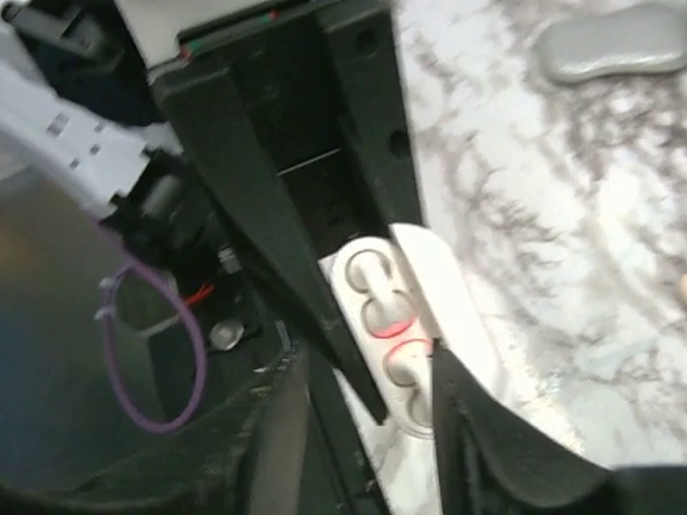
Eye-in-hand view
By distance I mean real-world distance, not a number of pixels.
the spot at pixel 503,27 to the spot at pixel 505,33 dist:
0.4 in.
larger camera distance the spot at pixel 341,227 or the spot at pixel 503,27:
The spot at pixel 503,27.
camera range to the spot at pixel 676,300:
19.1 in.
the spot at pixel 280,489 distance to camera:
4.4 in.
